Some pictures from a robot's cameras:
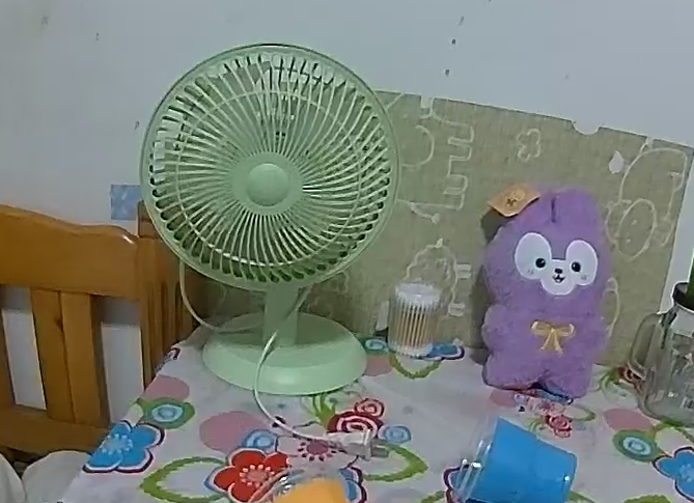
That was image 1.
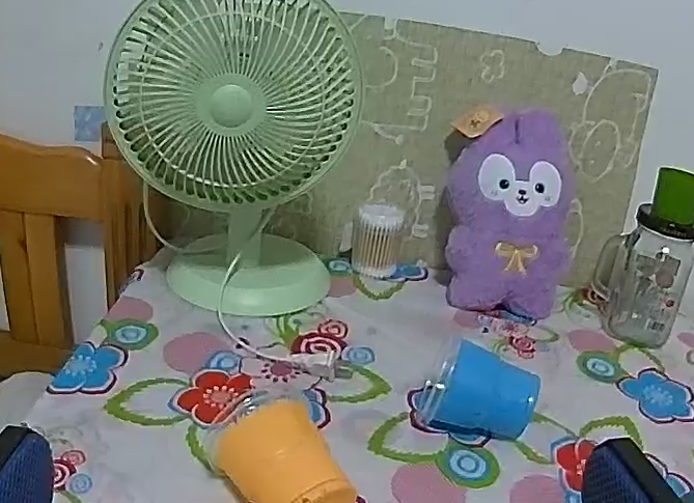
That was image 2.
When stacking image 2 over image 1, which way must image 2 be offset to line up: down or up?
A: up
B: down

B: down

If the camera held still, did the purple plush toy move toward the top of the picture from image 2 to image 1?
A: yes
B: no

B: no

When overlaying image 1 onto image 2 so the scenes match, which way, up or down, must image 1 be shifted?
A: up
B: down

A: up

